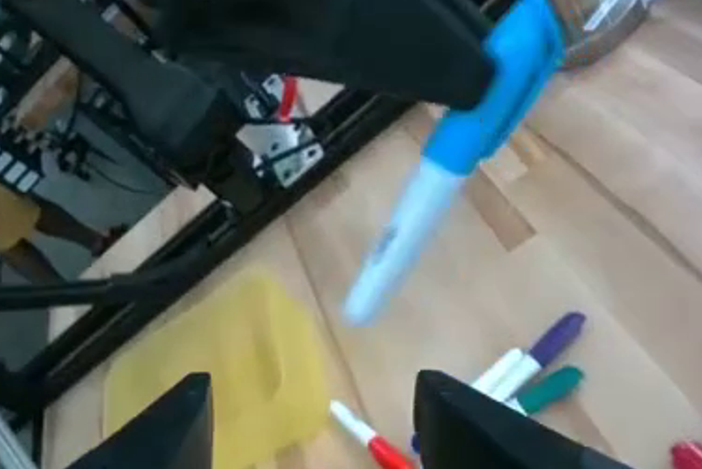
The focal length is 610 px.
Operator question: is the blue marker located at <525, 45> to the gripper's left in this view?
No
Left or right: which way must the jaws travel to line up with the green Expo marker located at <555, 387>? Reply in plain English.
Going by the photo, right.
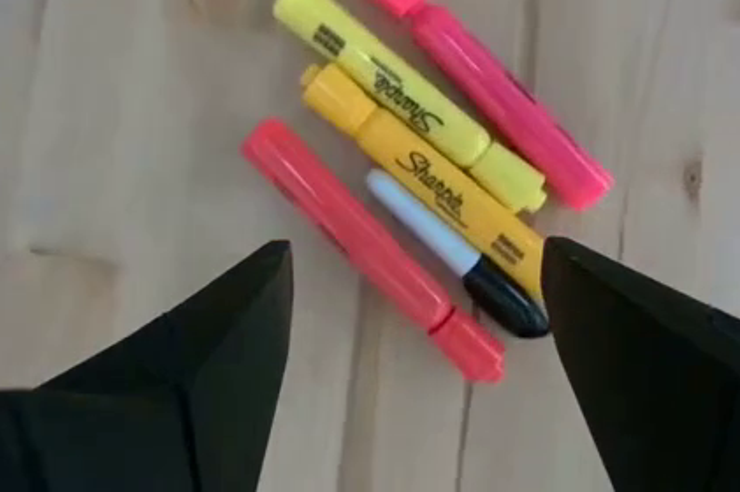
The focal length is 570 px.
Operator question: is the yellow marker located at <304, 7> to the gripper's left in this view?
Yes
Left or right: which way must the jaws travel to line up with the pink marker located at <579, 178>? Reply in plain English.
Going by the photo, right.
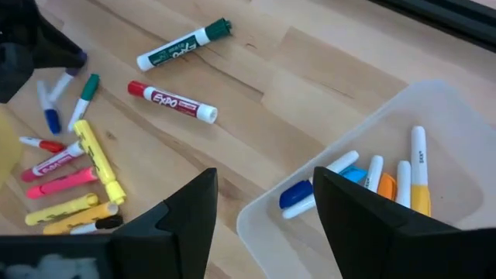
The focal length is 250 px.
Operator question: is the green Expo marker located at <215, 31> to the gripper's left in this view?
Yes
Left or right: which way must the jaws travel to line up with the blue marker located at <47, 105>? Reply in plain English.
Going by the photo, left.
